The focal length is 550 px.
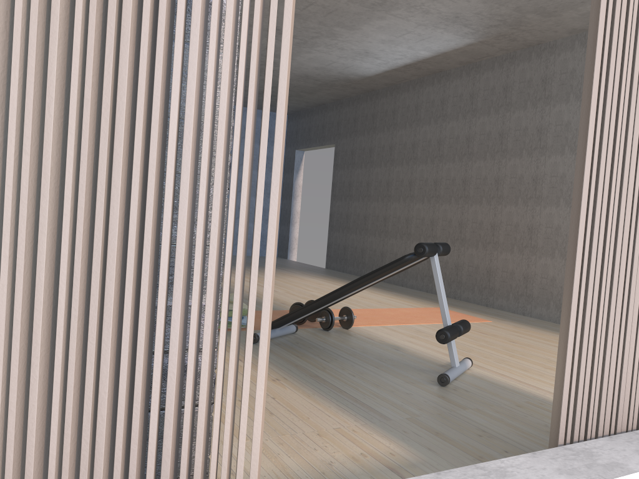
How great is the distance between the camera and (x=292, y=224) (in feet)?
34.2

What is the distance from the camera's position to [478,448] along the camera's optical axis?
2138mm

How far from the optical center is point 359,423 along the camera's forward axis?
231 cm

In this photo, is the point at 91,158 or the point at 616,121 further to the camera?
the point at 616,121

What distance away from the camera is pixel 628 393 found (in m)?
1.72

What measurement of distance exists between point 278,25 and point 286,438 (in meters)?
4.65

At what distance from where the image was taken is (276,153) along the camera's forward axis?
1.08m

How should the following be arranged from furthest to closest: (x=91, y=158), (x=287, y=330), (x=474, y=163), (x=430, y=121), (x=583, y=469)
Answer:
(x=430, y=121)
(x=474, y=163)
(x=287, y=330)
(x=583, y=469)
(x=91, y=158)

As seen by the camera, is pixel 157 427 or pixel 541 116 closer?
pixel 157 427

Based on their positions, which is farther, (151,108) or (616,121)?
(616,121)

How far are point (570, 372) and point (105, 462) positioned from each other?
1.24 m

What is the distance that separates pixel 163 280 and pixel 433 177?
6255mm

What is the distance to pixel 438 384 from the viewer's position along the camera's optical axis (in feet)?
9.72

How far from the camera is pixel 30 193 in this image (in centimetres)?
88

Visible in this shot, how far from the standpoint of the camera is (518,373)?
10.9 ft

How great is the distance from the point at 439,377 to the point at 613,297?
4.66 ft

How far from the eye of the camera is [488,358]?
364 cm

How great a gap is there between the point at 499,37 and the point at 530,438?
14.4ft

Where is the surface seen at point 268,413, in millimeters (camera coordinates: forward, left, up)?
(2336, 215, -736)

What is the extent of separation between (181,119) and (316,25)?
4490mm

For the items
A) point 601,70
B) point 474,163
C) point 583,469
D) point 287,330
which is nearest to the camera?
point 583,469

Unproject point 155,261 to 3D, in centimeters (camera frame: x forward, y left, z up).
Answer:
(101, 30, -4)

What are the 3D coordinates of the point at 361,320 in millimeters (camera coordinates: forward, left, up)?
(4671, -356, -682)
